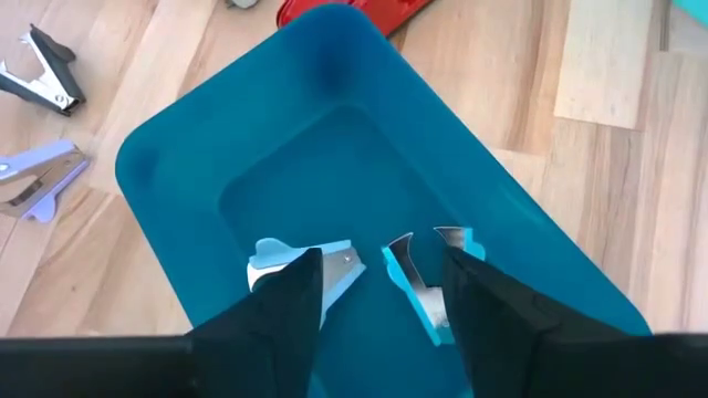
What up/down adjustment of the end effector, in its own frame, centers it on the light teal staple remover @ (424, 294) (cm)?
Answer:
4.7 down
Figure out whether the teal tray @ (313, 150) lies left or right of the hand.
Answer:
left
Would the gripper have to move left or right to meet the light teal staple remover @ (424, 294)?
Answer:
right
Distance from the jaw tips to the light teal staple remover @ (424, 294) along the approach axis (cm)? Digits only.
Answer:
5.0
